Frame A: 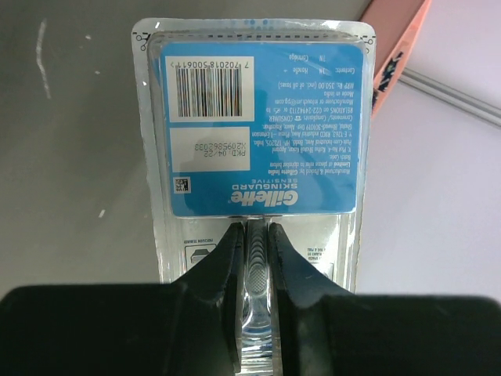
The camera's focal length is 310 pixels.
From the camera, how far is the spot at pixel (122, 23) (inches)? 7.2 inches
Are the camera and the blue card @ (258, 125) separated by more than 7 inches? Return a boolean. false
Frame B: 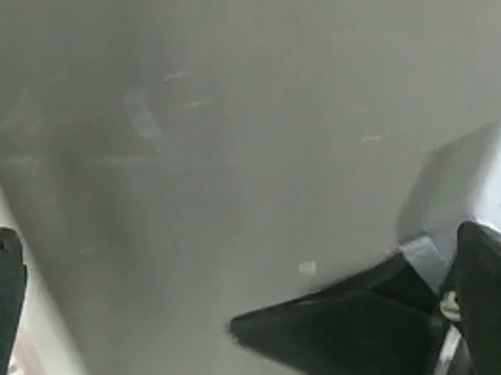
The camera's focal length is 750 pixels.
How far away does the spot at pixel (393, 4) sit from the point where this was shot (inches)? 17.9 inches
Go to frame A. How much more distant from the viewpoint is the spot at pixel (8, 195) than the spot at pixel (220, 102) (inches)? 2.5 inches
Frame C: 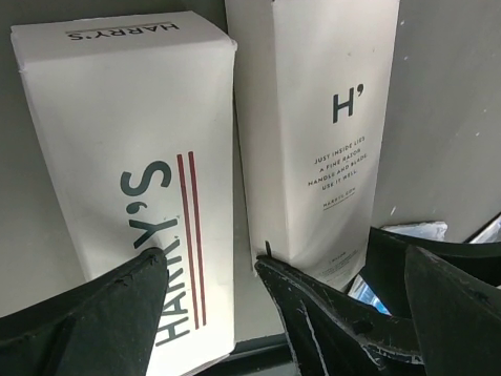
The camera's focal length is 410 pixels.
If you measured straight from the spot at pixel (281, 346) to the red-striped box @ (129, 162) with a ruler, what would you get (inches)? 10.4 inches
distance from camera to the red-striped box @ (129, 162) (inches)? 5.0 inches
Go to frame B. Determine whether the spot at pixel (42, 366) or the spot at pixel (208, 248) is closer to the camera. the spot at pixel (42, 366)
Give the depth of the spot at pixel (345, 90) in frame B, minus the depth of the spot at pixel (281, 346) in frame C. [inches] 3.8 inches
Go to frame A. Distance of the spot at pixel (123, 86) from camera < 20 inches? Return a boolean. true
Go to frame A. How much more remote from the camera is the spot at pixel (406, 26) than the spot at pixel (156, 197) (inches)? 14.9 inches
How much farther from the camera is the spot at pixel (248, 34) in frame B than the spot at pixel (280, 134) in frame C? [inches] 9.2 inches
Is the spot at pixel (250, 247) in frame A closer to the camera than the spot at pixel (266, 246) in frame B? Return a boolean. true
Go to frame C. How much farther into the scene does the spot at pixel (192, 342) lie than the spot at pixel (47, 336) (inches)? 4.6 inches
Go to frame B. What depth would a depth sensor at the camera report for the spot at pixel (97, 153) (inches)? 13.4 inches
